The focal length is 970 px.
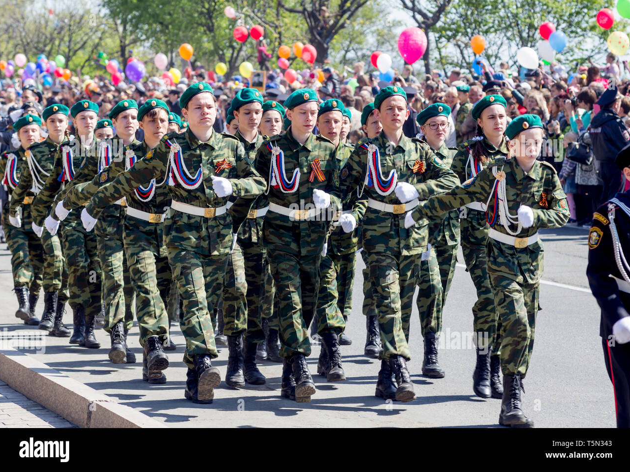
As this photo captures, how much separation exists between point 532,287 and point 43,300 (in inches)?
249

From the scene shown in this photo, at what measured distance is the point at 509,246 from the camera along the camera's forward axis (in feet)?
20.7

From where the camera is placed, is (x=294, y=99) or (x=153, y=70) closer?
(x=294, y=99)

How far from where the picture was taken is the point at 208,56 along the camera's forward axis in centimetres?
5516

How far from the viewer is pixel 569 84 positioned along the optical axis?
1870cm

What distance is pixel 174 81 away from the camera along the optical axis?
1182 inches

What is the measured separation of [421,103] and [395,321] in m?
11.4

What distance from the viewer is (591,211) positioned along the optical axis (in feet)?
51.6

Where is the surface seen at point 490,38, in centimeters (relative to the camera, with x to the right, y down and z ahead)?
(759, -854, 4190)

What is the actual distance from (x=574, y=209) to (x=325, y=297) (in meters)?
9.61

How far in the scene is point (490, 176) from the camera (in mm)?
6405

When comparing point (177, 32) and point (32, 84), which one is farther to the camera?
point (177, 32)

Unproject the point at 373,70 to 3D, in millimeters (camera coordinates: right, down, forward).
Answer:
(2593, -7372, 43061)

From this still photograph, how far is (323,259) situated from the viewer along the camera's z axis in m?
7.34

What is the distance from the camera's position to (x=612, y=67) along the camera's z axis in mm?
19370

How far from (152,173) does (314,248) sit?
1.27 metres

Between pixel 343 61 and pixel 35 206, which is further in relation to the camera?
pixel 343 61

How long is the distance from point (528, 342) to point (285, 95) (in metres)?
11.6

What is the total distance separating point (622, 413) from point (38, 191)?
6.78 metres

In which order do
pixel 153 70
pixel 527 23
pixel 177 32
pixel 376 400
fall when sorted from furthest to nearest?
pixel 153 70 > pixel 177 32 > pixel 527 23 > pixel 376 400

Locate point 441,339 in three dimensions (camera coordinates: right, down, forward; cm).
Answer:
(116, 95, 892)

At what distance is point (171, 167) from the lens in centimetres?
663

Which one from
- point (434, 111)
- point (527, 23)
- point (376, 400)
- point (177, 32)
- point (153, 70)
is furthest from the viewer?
point (153, 70)
